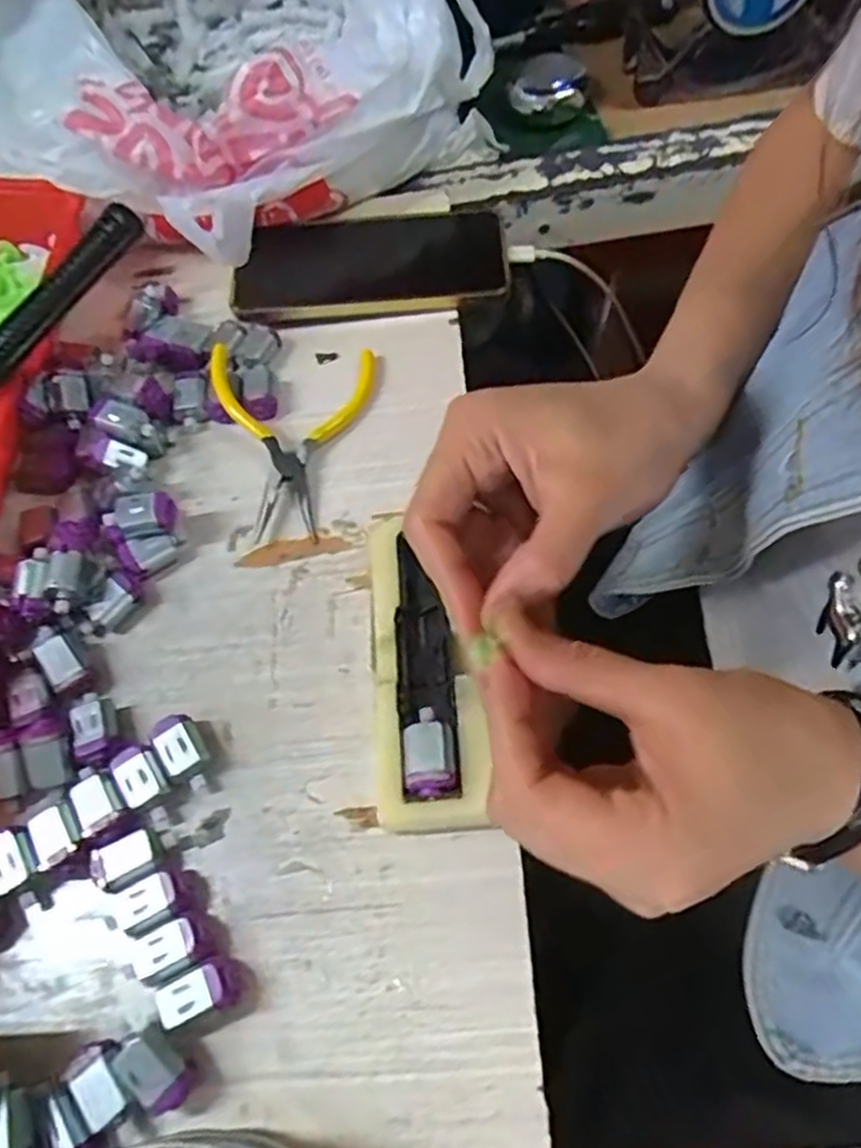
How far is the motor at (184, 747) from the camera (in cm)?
33.2
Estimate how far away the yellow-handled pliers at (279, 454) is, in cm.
40.3
